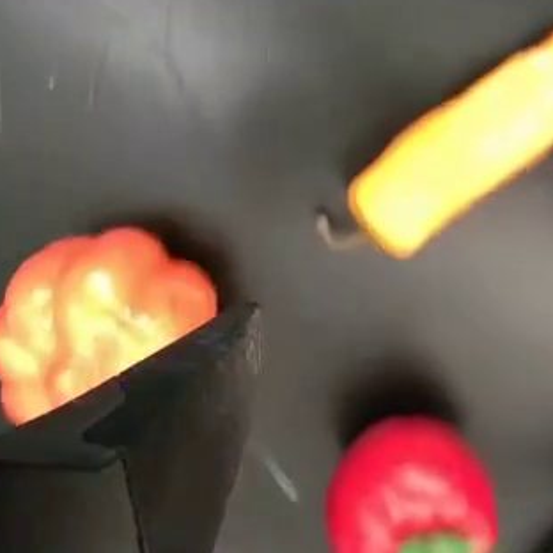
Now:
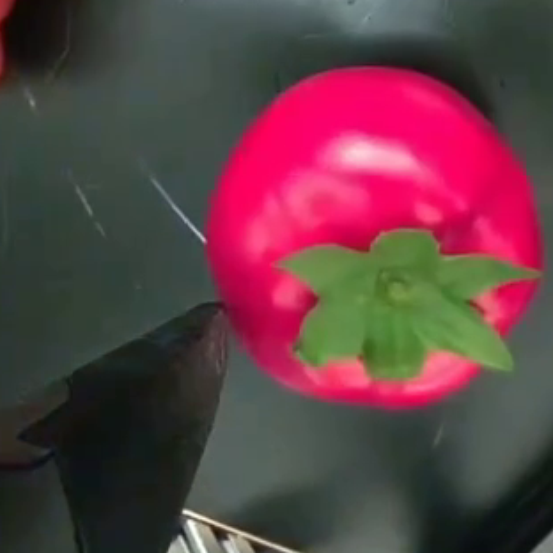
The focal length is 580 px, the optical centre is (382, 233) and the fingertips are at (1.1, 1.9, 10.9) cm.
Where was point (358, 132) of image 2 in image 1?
[410, 463]
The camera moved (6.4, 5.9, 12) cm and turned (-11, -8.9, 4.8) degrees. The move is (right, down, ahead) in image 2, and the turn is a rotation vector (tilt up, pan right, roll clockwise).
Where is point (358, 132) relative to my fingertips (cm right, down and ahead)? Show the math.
In image 1: (410, 463)
Lens distortion: small
Corrected for the turn = (410, 463) rotated by (11, 8.9, -4.8) degrees = (512, 339)
Shift in y = 339 - 132 = 207 px
Pixels from centre = 339 - 233 = 106 px
Depth = (focal length · move down - pixels from centre · move ahead) / shift = (580 · 5.9 - 106 · 12) / 207 = (3422 - 1272) / 207 = 2150 / 207 = 10.4 cm
Right of the camera = (x - centre x) · depth / focal length = (358 - 382) · 10.4 / 580 = -0.4 cm
Down from the camera = (y - centre y) · depth / focal length = (132 - 233) · 10.4 / 580 = -1.8 cm
Offset = (right, down, depth) - fingertips = (-0.4, -1.8, 10.4) - (1.1, 1.9, 10.9) = (-1.5, -3.7, -0.5) cm
If I closed now, would that point be between the fingertips? no
